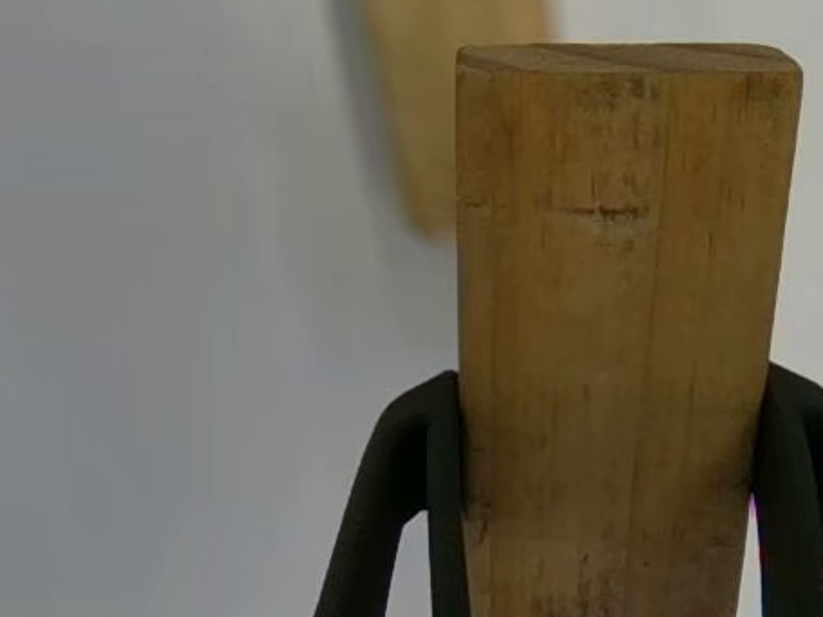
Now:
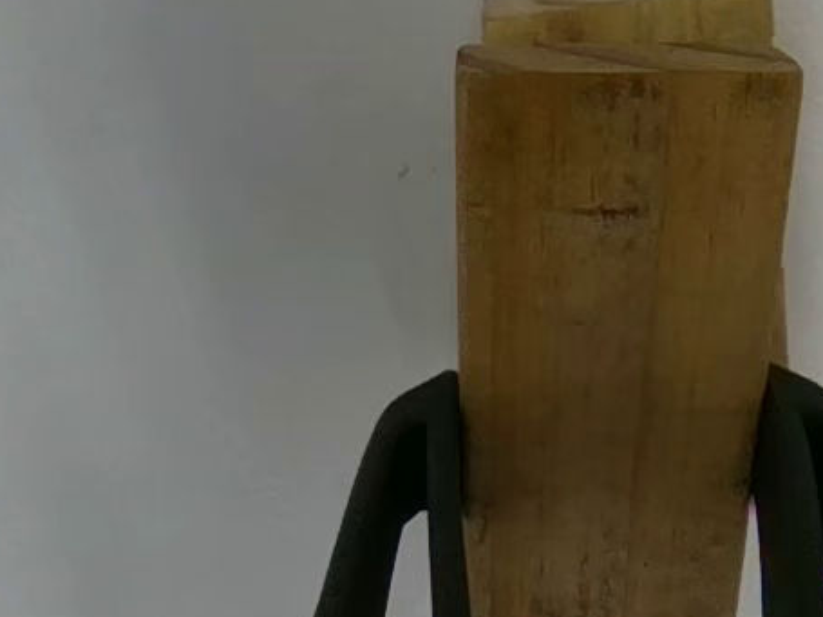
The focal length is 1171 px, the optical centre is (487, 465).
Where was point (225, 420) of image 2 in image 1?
[140, 307]
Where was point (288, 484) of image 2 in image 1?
[197, 362]
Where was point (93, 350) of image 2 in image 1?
[24, 248]
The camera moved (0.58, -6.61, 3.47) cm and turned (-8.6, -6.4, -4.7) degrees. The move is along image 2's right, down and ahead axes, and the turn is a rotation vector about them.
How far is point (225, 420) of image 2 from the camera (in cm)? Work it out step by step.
Match in image 1: (140, 307)
Lens distortion: small
Corrected for the turn = (140, 307) rotated by (8.6, 6.4, 4.7) degrees = (291, 106)
Shift in y = 106 − 420 = -314 px
Pixels from centre = 106 − 465 = -359 px
Depth = (focal length × move down − pixels from centre × move ahead) / shift = (1171 × (-6.61) − (-359) × 3.47) / (-314) = (-7740.31 − (-1245.73)) / (-314) = -6494.58 / (-314) = 20.7 cm
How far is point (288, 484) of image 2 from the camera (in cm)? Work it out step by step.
Match in image 1: (197, 362)
Lens distortion: small
Corrected for the turn = (197, 362) rotated by (8.6, 6.4, 4.7) degrees = (344, 167)
Shift in y = 167 − 484 = -317 px
Pixels from centre = 167 − 465 = -298 px
Depth = (focal length × move down − pixels from centre × move ahead) / shift = (1171 × (-6.61) − (-298) × 3.47) / (-317) = (-7740.31 − (-1034.06)) / (-317) = -6706.25 / (-317) = 21.2 cm
